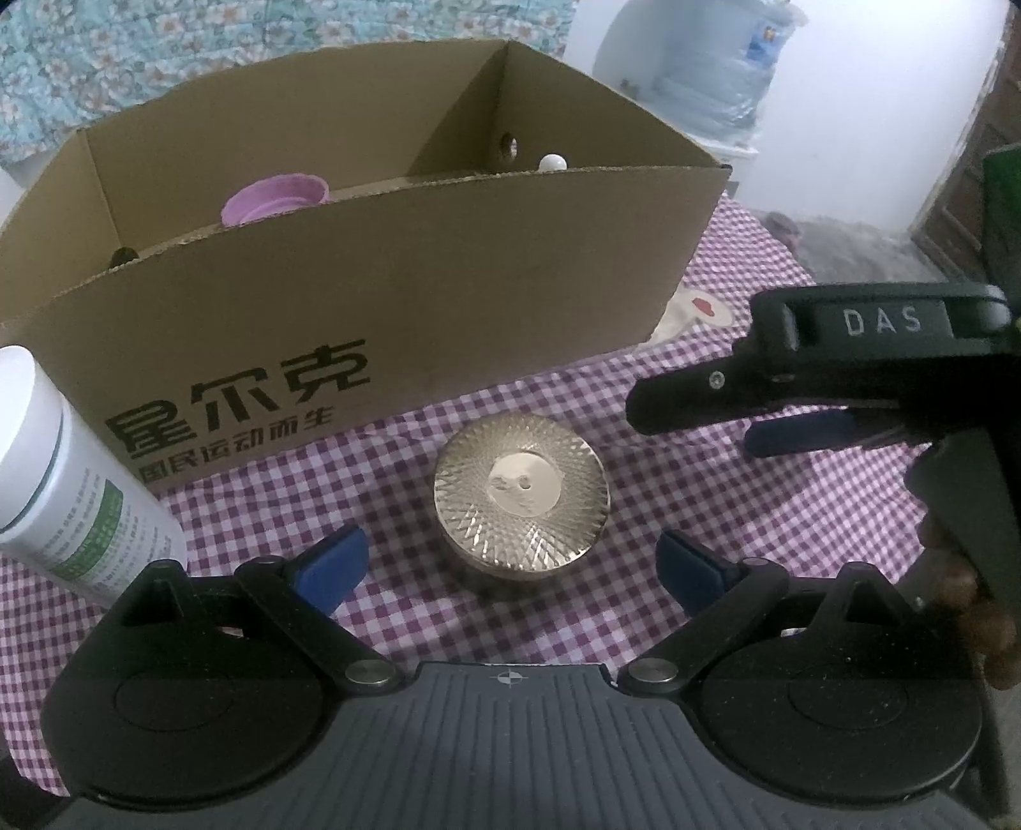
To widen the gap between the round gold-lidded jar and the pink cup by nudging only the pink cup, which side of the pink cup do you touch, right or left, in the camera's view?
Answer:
Right.
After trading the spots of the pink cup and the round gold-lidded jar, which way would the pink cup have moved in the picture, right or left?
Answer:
Right.
